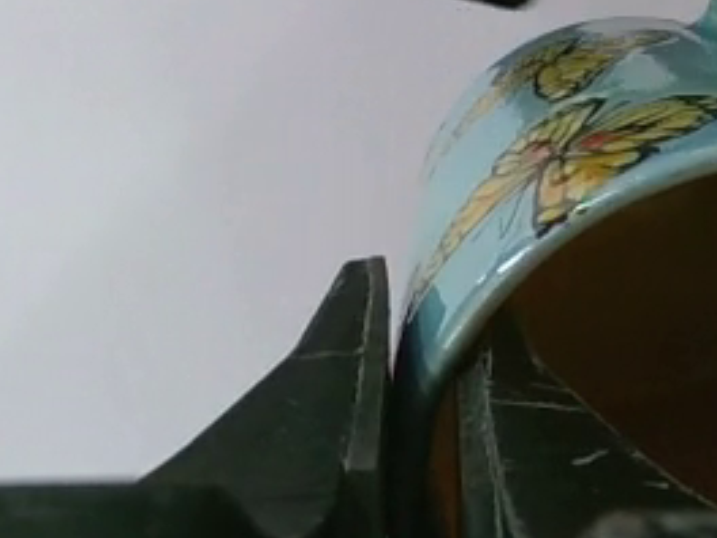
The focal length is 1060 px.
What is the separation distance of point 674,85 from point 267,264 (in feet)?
1.76

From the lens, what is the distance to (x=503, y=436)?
0.09 metres

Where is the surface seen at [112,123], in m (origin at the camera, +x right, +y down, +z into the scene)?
(-0.147, -0.088, 0.643)

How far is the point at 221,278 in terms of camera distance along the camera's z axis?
0.65 meters

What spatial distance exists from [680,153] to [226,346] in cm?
56.6

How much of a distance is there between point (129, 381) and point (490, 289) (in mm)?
579

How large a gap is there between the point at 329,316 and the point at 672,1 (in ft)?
1.80

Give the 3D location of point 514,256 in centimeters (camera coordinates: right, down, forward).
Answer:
(1.6, -0.1, 10.5)

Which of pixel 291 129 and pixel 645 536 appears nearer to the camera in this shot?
pixel 645 536

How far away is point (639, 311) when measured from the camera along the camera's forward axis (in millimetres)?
162

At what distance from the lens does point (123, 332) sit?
0.66 meters

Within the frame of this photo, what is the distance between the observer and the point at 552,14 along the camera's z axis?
61.9cm

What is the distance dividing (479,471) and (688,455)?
0.09 metres

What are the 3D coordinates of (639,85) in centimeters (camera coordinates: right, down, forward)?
(3.3, -2.1, 12.0)

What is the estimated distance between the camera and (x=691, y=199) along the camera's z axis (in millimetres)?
156

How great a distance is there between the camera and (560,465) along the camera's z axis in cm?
8.2

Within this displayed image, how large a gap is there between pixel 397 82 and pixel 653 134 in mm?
528

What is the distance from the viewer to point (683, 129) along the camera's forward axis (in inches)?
4.21

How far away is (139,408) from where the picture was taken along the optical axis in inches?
26.11
